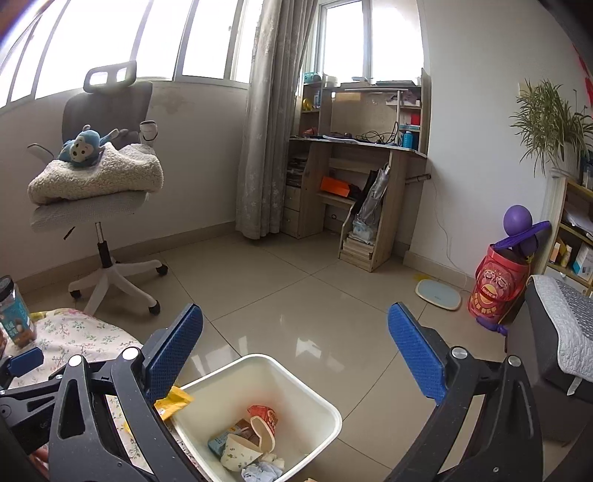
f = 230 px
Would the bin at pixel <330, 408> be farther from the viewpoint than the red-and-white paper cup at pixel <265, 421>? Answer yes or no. no
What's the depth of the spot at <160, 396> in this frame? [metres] 0.06 m
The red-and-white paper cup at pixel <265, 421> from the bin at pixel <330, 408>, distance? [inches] 7 in
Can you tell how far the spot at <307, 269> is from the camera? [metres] 1.27 m
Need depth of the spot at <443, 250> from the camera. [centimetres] 117 cm
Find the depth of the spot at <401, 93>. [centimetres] 108 cm
